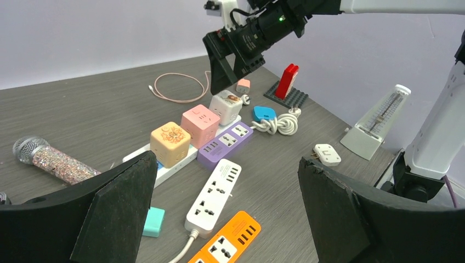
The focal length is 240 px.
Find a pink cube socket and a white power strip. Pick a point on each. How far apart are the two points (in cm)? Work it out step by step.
Pink cube socket: at (199, 120), depth ≈ 48.0 cm
White power strip: at (205, 210), depth ≈ 40.6 cm
Difference across the image ≈ 15.9 cm
Depth difference = 48.0 - 40.6 = 7.4 cm
Straight-line distance = √(difference across the image² + depth difference²) = √(15.9² + 7.4²) = 17.5 cm
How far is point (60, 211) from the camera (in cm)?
6.4
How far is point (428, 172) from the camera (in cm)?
42.2
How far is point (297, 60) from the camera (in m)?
0.887
